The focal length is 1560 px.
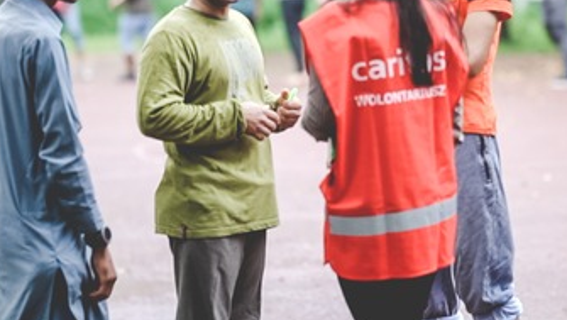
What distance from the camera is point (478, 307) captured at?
529cm

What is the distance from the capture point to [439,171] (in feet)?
14.9

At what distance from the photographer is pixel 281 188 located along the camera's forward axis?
11721 millimetres

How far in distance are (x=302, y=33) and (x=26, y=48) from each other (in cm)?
79

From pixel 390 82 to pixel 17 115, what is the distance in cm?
108

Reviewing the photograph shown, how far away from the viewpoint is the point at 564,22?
18.0m

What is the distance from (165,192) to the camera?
5191mm

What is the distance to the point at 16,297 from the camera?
14.9 ft

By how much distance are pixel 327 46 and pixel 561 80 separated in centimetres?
1478

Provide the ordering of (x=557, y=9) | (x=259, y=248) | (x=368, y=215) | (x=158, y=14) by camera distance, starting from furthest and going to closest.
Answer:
(x=158, y=14) > (x=557, y=9) > (x=259, y=248) > (x=368, y=215)

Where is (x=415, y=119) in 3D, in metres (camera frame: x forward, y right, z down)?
(4.43, 0.38, -0.12)

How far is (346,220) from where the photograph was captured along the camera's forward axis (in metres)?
4.46

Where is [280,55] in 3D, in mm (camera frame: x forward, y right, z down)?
(25958, -57, -1751)

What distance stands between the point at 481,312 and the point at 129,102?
1390 cm

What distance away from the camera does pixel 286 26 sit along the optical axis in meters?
21.6

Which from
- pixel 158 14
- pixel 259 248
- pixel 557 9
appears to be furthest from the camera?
pixel 158 14

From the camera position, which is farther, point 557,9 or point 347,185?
point 557,9

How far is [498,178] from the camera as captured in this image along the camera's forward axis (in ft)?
17.2

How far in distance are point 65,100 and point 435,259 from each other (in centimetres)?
116

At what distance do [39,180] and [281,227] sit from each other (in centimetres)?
560

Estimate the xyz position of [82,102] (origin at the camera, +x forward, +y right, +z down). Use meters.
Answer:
(19.14, -2.46, -0.71)

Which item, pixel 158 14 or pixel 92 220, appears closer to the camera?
pixel 92 220

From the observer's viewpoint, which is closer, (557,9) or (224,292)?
(224,292)
